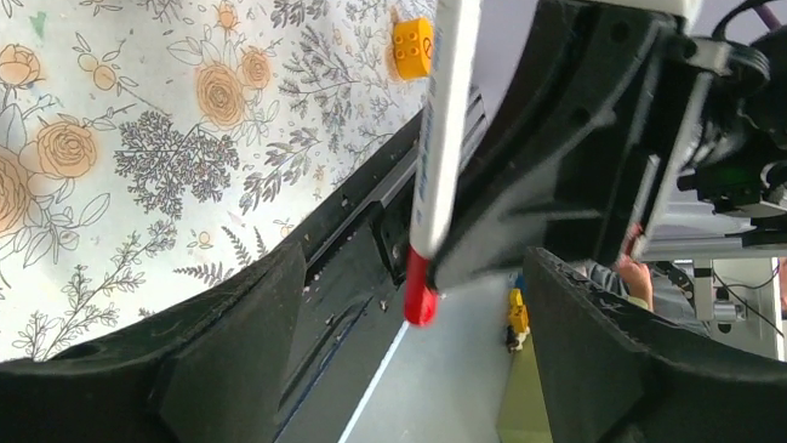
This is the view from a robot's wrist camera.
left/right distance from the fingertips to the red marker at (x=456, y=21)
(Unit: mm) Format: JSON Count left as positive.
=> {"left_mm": -13}
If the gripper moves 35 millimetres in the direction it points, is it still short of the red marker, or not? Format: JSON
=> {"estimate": true}
